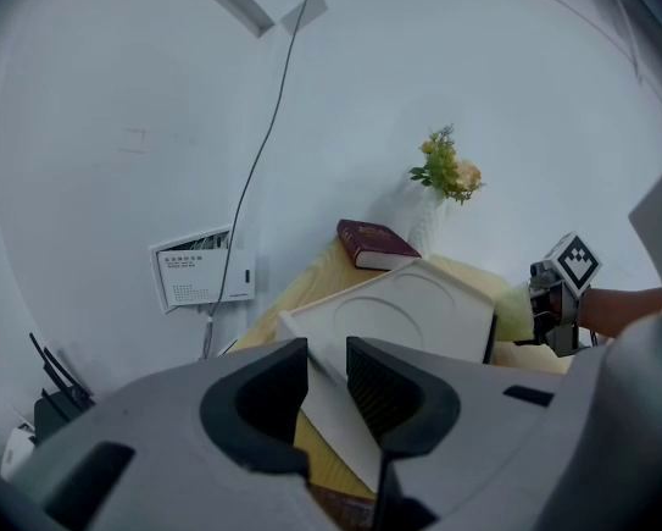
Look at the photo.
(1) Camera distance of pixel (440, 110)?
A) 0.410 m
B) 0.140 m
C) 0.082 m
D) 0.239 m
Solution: A)
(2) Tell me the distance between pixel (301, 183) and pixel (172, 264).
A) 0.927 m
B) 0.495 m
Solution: B)
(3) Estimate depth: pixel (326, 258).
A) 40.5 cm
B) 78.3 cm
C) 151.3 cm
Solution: A)
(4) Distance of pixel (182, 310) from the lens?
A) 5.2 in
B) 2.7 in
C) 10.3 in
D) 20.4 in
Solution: D)
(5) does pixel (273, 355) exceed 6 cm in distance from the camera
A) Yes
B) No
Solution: A)
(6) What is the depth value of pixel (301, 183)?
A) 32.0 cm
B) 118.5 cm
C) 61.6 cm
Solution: C)
